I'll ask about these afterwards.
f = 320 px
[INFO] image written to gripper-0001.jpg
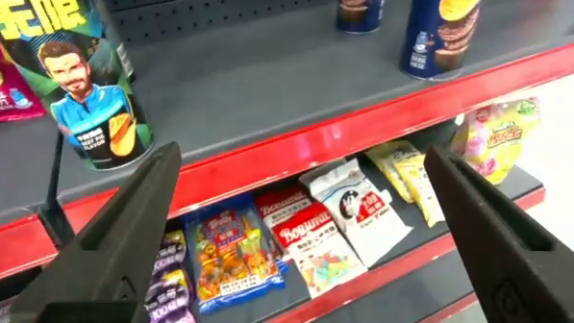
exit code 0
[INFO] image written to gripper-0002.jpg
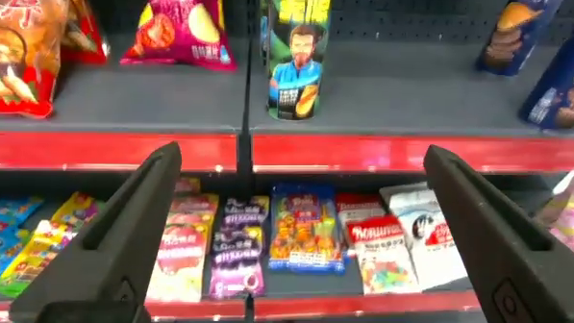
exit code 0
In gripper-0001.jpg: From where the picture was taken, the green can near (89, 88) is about 22.8 centimeters away.
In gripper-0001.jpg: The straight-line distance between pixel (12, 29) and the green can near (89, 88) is 5.1 centimeters.
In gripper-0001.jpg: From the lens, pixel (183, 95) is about 35.8 centimeters away.
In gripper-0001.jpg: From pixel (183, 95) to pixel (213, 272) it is 37.0 centimeters.
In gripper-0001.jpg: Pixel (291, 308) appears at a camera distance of 57.4 centimeters.
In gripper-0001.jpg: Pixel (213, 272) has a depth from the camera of 59.4 centimeters.
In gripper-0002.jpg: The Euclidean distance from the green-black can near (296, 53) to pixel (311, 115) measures 8.1 centimeters.
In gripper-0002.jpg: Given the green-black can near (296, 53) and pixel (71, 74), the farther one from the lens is pixel (71, 74).
